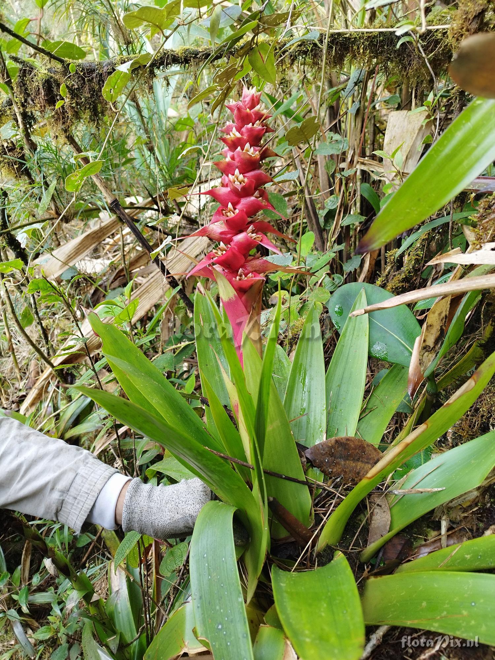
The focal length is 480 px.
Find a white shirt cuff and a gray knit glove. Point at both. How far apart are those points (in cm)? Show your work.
White shirt cuff: at (107, 502), depth ~ 66.4 cm
Gray knit glove: at (163, 507), depth ~ 61.0 cm
Difference across the image ~ 8.7 cm
Depth difference = 66.4 - 61.0 = 5.4 cm
Straight-line distance = sqrt(difference across the image**2 + depth difference**2) = sqrt(8.7**2 + 5.4**2) = 10.2 cm
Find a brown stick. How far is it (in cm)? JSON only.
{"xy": [132, 226], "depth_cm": 81.1}
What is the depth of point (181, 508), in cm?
59.1
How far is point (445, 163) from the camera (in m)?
0.347
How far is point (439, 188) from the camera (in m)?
0.345
